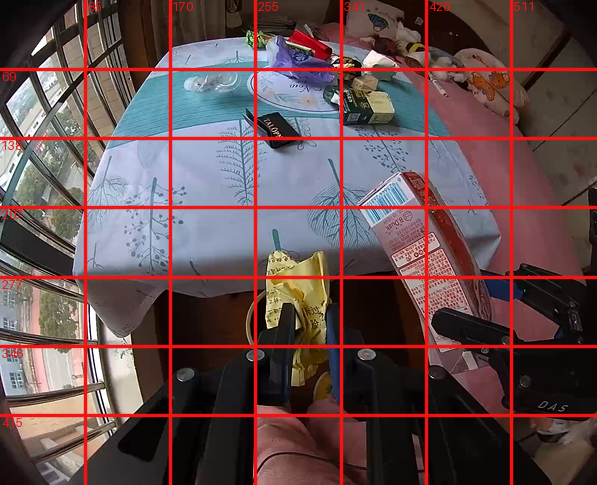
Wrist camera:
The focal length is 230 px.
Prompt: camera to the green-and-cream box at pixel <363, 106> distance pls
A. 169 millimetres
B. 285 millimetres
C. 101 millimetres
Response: B.

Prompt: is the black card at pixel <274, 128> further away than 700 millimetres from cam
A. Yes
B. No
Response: B.

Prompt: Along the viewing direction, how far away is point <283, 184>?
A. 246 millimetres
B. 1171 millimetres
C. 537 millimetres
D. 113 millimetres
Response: A.

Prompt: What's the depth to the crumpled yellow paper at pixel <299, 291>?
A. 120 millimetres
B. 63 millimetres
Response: A.

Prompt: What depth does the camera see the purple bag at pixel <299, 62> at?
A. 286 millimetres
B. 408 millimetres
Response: A.

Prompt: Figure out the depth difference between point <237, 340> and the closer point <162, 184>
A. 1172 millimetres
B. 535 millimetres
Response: B.

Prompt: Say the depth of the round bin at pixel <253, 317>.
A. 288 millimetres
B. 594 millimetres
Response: B.

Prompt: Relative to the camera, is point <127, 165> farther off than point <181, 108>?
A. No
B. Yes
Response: A.

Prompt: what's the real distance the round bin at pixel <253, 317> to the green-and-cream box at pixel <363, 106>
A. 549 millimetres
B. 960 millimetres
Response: A.

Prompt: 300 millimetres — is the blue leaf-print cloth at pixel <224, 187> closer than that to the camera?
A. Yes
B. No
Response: A.

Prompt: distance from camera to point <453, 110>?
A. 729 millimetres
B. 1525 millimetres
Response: A.

